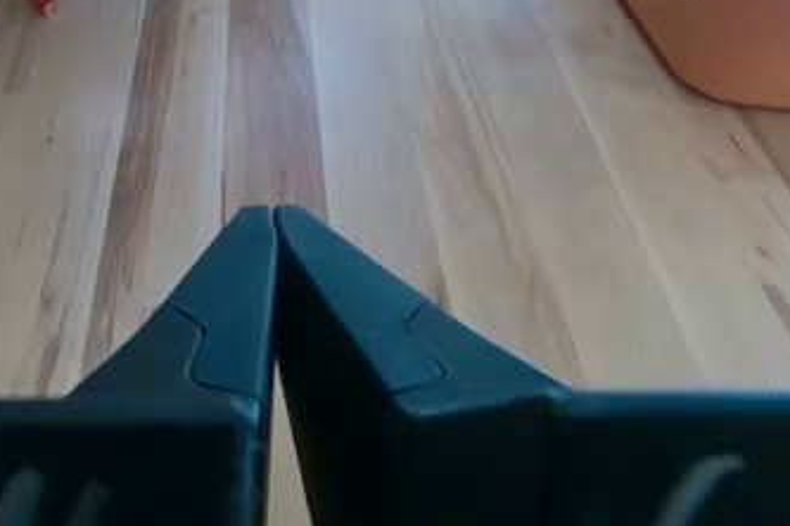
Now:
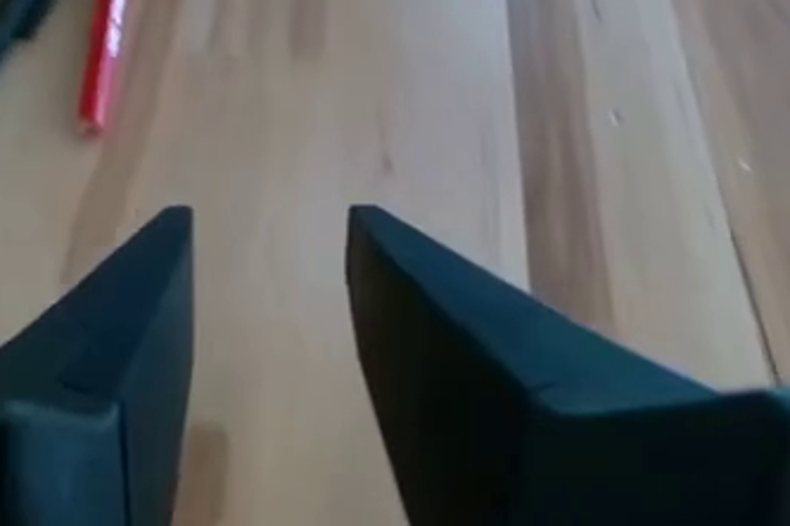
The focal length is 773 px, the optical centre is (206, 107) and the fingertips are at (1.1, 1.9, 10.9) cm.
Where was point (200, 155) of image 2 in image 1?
out of view
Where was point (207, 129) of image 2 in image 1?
out of view
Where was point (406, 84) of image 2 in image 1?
[69, 103]
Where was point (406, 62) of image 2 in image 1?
[71, 92]
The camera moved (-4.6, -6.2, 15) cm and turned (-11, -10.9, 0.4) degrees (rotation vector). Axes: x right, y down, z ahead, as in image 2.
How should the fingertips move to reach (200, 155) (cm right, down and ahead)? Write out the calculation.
Match in image 1: out of view, so can't triangulate
Depth: about 18.2 cm
Right of the camera = (x - centre x) * depth / focal length = (200 - 206) * 18.2 / 773 = -0.1 cm
Down from the camera = (y - centre y) * depth / focal length = (155 - 107) * 18.2 / 773 = 1.1 cm
Offset = (right, down, depth) - fingertips = (-0.1, 1.1, 18.2) - (1.1, 1.9, 10.9) = (-1.2, -0.8, 7.3) cm
Would closing now pinch that exact spot? no
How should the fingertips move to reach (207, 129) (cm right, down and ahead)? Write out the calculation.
Match in image 1: out of view, so can't triangulate
Depth: about 18.6 cm
Right of the camera = (x - centre x) * depth / focal length = (207 - 206) * 18.6 / 773 = 0.0 cm
Down from the camera = (y - centre y) * depth / focal length = (129 - 107) * 18.6 / 773 = 0.5 cm
Offset = (right, down, depth) - fingertips = (0.0, 0.5, 18.6) - (1.1, 1.9, 10.9) = (-1.1, -1.4, 7.7) cm
Would closing now pinch that exact spot? no
